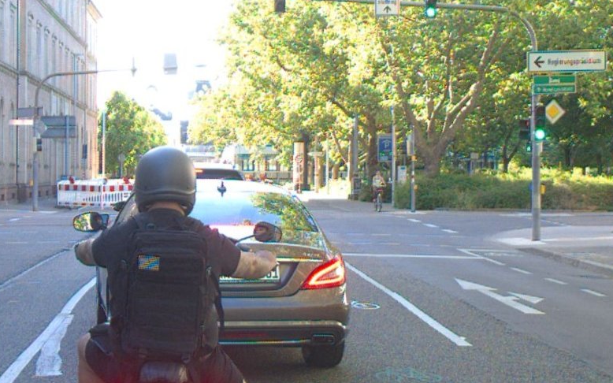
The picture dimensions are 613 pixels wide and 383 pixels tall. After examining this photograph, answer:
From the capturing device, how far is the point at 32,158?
62.7 meters

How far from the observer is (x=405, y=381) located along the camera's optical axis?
9590mm

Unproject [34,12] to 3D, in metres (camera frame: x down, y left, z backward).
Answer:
(-8.60, 13.69, -63.24)

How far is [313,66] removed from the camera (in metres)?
70.6

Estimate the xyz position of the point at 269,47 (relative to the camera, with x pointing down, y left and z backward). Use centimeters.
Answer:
(-826, 224, -7661)

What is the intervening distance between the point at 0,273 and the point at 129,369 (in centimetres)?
1536

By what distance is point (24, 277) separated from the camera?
62.2ft

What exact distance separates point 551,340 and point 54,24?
6241 centimetres

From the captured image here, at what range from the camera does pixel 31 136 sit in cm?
6249

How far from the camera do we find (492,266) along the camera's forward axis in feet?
73.6

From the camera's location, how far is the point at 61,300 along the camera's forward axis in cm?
1531

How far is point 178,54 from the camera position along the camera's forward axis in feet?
170

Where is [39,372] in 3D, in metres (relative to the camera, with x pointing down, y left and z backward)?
(1.35, 2.09, -9.88)

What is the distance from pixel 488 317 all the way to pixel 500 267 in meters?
8.57

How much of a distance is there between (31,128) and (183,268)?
59.3 metres

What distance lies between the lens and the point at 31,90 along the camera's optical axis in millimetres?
61921

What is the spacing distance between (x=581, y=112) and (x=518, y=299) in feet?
154
